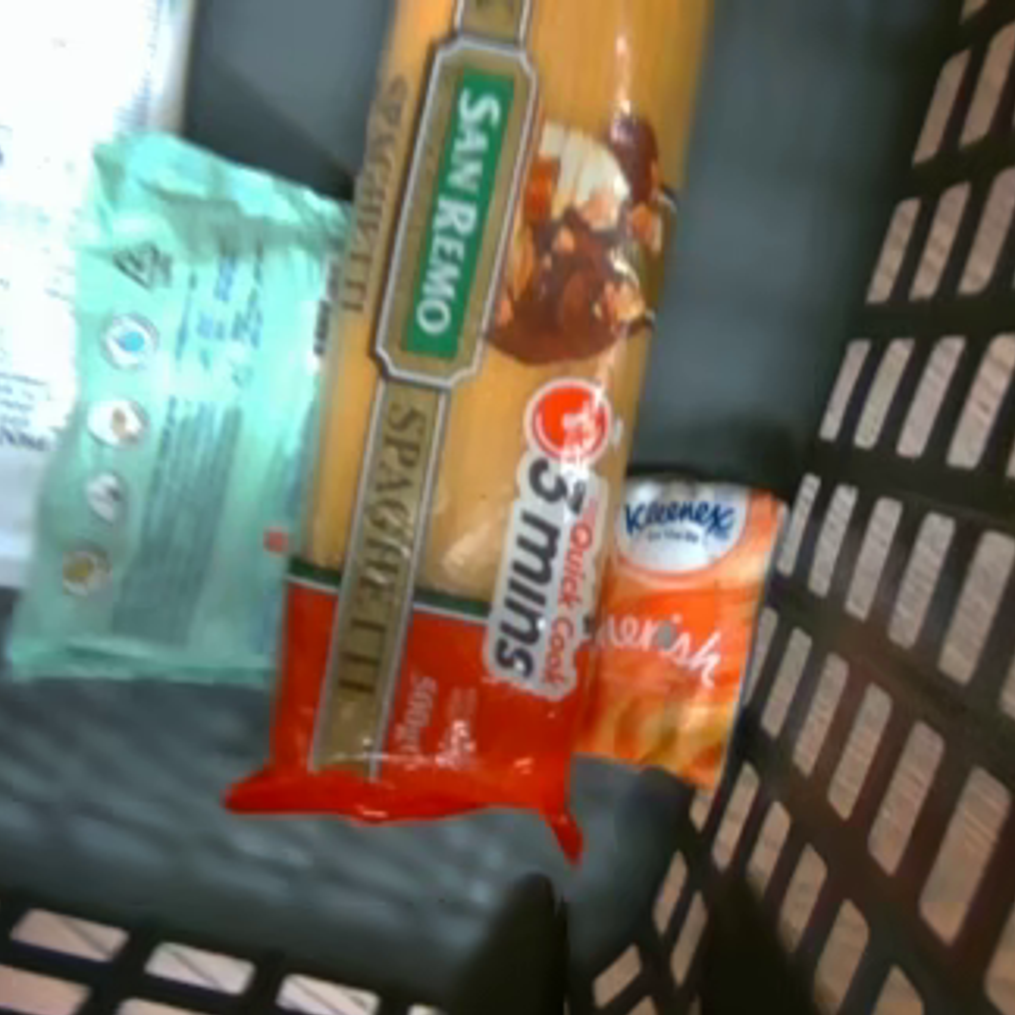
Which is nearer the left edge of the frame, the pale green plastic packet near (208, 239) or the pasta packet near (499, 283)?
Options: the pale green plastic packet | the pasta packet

the pale green plastic packet

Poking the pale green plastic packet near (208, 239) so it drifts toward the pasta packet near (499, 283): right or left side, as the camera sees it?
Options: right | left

left

